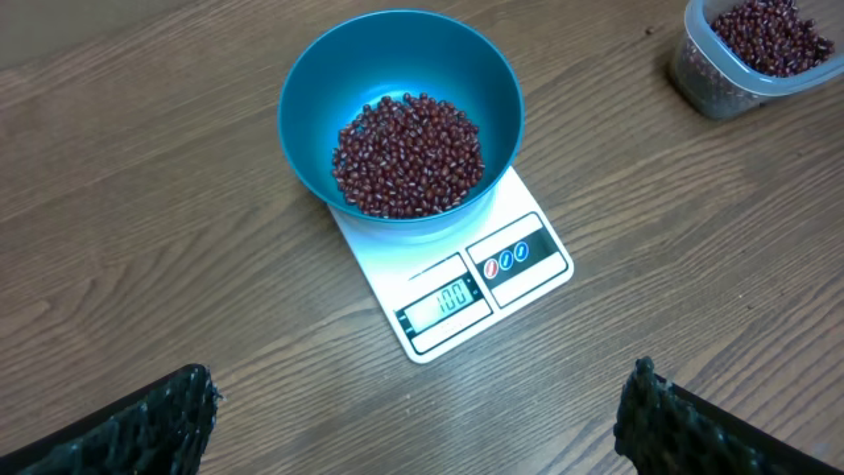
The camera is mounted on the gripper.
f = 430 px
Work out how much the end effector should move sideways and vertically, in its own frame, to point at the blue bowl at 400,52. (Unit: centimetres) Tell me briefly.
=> Shift 1.9 cm to the left and 5.6 cm up.
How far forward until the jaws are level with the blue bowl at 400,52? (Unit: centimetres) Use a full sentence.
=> The forward distance from the fingertips along the gripper's axis to the blue bowl at 400,52 is 30.2 cm.
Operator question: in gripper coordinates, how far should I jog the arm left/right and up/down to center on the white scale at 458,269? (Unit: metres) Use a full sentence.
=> It's 0.027 m to the right and 0.100 m down in the gripper's frame.
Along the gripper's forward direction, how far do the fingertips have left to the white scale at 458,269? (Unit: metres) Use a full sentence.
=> The forward offset of the white scale at 458,269 from the gripper's fingertips along the gripper's pointing direction is 0.225 m.
